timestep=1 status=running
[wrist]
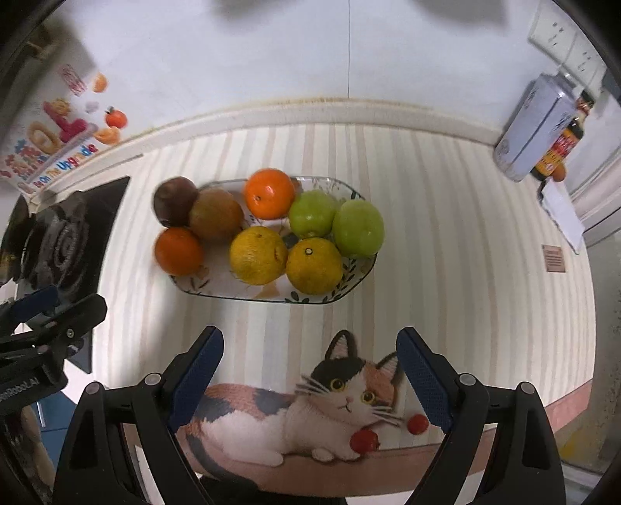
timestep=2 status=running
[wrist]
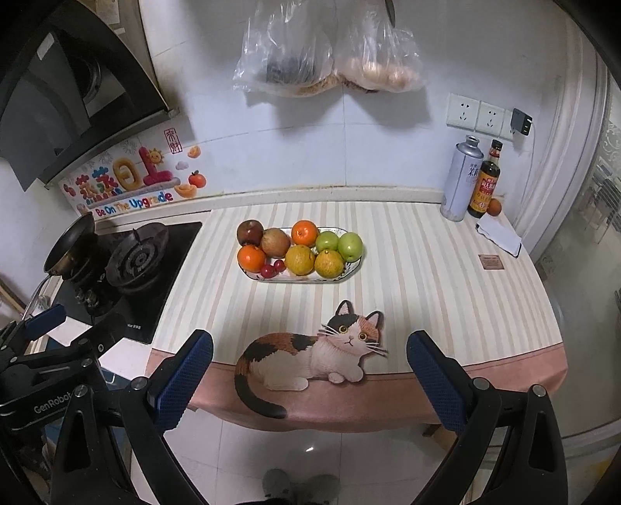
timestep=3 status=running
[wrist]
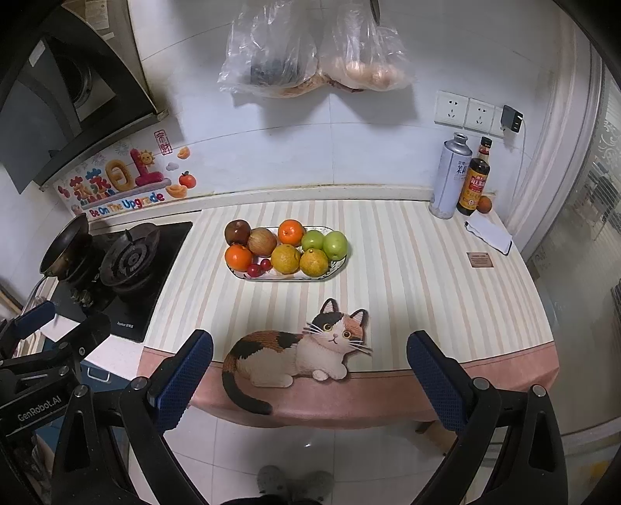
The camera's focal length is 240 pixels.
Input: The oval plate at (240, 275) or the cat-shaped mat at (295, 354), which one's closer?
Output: the cat-shaped mat
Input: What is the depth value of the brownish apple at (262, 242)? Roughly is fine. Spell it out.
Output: fifty-three centimetres
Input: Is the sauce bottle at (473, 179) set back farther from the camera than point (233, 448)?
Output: no
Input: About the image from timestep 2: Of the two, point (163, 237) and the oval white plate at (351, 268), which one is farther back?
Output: point (163, 237)
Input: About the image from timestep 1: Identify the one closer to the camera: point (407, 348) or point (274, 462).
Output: point (407, 348)
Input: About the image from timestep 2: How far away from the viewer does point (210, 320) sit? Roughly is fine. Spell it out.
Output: forty-eight centimetres
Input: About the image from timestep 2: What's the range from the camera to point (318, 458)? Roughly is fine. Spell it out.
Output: eighty-four centimetres
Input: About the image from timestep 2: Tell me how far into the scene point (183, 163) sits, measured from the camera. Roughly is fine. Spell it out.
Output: sixty-one centimetres
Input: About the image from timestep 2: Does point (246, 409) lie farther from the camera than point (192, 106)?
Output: no
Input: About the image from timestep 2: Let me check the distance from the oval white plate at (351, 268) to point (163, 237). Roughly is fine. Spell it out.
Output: fifty-three centimetres
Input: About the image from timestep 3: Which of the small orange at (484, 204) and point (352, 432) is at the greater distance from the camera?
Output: point (352, 432)
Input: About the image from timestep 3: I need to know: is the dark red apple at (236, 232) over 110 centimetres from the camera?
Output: no
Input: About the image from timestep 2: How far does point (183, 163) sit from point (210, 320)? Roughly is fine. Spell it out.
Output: forty-eight centimetres
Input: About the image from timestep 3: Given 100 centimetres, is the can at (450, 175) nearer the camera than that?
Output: yes
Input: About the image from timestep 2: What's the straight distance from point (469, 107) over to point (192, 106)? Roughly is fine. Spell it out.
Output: seventy centimetres
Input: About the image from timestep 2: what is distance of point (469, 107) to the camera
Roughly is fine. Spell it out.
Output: forty centimetres
